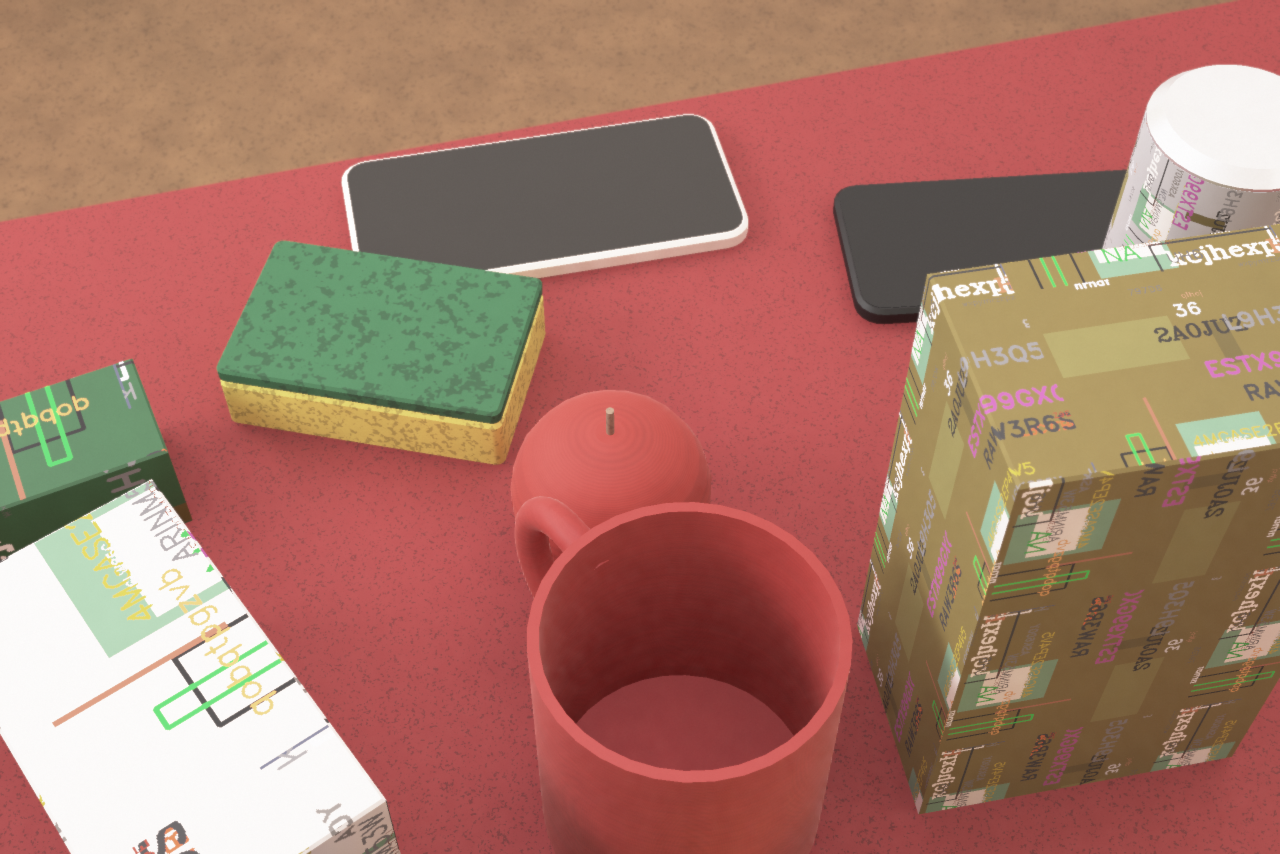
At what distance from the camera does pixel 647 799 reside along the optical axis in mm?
399

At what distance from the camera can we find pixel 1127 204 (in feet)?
1.624

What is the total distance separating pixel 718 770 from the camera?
391mm

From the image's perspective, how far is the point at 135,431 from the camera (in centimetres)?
52.1

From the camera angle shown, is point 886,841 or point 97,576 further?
point 886,841

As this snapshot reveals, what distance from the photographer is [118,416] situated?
1.720ft

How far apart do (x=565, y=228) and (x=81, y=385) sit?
0.611 feet

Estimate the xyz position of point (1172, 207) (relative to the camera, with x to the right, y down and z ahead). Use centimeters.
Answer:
(15.3, -6.3, 47.5)

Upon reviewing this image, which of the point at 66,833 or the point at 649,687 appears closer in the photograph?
the point at 66,833

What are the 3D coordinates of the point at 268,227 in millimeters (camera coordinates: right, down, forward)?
(-142, -76, 632)

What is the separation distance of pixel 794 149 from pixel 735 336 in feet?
0.341

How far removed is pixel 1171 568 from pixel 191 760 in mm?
243

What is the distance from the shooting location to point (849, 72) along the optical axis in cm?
69.0

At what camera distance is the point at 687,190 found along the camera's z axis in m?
0.633

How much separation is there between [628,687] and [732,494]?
0.084 m

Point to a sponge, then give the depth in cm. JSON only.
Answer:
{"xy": [385, 351], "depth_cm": 55.4}

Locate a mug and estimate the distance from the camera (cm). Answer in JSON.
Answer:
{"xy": [680, 679], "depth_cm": 50.5}

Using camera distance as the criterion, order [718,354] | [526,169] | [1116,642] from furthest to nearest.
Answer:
1. [526,169]
2. [718,354]
3. [1116,642]

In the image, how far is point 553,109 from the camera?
210.9 centimetres
